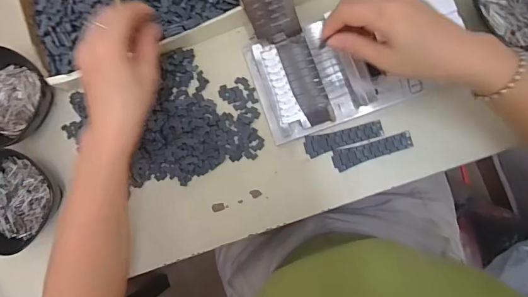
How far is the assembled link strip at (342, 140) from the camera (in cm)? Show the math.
Opposite edges: (304, 148), (381, 124)
Actual size ≈ 8.9 cm
Size in the image = √((381 - 304)² + (148 - 124)²) = 81 px
Focal length ≈ 380 px
Depth = focal length × actual size / size in the image = 380 × 8.9 / 81 = 41.8 cm
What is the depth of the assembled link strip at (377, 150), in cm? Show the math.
Opposite edges: (332, 163), (410, 135)
Actual size ≈ 9.0 cm
Size in the image = √((410 - 332)² + (163 - 135)²) = 83 px
Depth = focal length × actual size / size in the image = 380 × 9.0 / 83 = 41.2 cm
